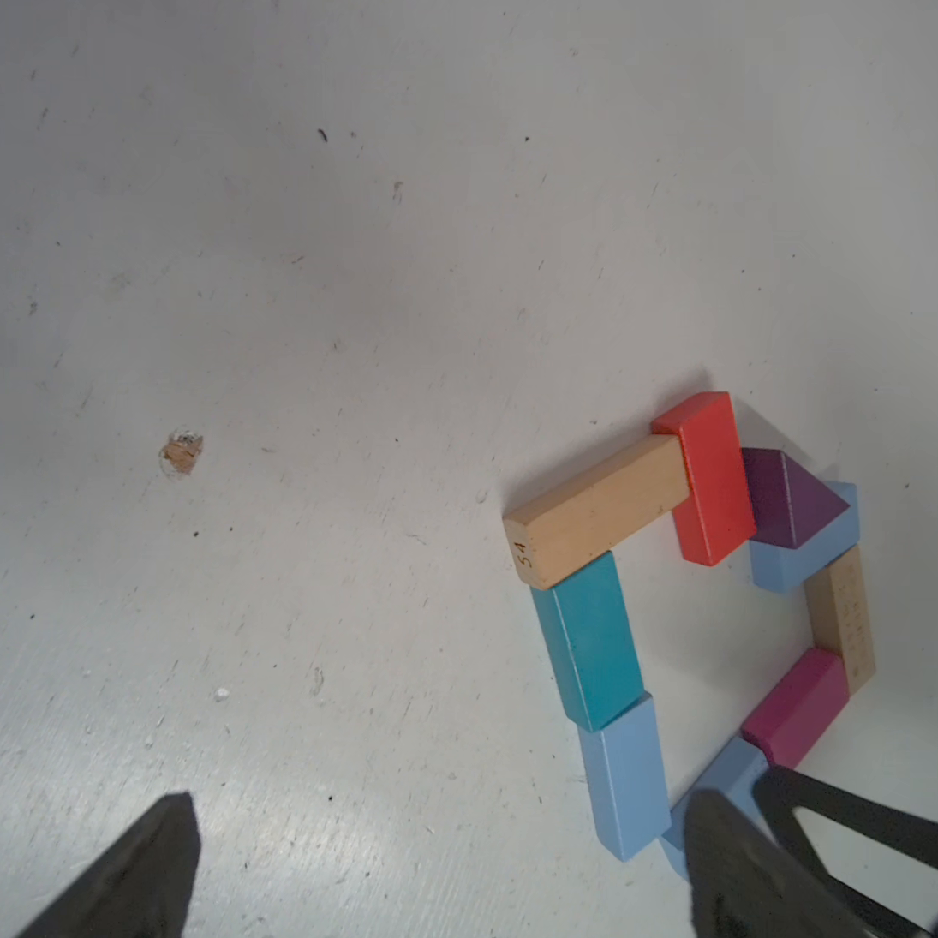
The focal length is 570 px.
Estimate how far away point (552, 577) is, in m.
0.204
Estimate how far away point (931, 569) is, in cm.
36.1
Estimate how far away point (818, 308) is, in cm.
28.6
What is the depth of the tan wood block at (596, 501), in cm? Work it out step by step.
True size ≈ 2.9 cm
Edge pixels: (580, 472), (618, 542)
Apparent size = √((618 - 580)² + (542 - 472)²) = 80 px
Depth = focal length · true size / apparent size = 570 · 2.9 / 80 = 20.7 cm
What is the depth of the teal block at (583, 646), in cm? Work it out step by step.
True size ≈ 3.4 cm
Edge pixels: (550, 656), (631, 633)
Apparent size = √((631 - 550)² + (656 - 633)²) = 84 px
Depth = focal length · true size / apparent size = 570 · 3.4 / 84 = 23.1 cm
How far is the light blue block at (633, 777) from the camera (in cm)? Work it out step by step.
True size ≈ 3.3 cm
Edge pixels: (588, 785), (664, 773)
Apparent size = √((664 - 588)² + (785 - 773)²) = 77 px
Depth = focal length · true size / apparent size = 570 · 3.3 / 77 = 24.4 cm
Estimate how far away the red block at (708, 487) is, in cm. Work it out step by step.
True size ≈ 6.5 cm
Edge pixels: (688, 399), (725, 557)
Apparent size = √((725 - 688)² + (557 - 399)²) = 162 px
Depth = focal length · true size / apparent size = 570 · 6.5 / 162 = 22.9 cm
